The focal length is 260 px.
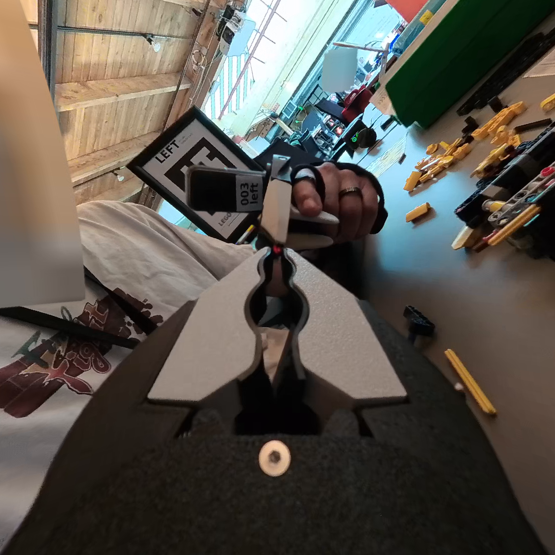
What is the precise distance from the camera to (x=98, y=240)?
0.349m

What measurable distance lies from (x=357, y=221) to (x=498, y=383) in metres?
0.155

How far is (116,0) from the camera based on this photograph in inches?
115.96

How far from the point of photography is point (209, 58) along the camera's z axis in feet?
14.004

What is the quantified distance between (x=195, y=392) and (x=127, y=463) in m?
0.019

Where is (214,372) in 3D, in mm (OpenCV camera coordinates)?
(-17, 26, 70)

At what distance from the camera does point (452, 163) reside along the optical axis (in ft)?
0.980

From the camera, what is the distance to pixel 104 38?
3149 millimetres

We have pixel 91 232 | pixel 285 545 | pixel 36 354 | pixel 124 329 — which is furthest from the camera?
pixel 91 232

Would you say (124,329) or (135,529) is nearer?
(135,529)

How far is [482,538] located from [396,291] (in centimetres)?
20.7

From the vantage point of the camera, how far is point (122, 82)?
367.9cm

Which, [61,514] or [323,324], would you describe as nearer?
[61,514]

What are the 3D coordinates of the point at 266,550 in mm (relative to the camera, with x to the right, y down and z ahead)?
(-2, 41, 39)

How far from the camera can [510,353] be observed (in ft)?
0.421

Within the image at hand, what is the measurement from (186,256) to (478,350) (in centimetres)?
37.4

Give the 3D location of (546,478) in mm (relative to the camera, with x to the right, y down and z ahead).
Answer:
(97, 73, 94)

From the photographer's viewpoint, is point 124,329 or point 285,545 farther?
point 124,329

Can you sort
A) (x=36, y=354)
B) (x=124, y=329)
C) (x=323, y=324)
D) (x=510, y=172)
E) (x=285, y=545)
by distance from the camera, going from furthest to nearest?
1. (x=124, y=329)
2. (x=36, y=354)
3. (x=510, y=172)
4. (x=323, y=324)
5. (x=285, y=545)

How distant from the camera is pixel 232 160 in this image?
713mm

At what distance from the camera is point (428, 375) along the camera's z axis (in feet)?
0.226

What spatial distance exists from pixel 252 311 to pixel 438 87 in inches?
19.89
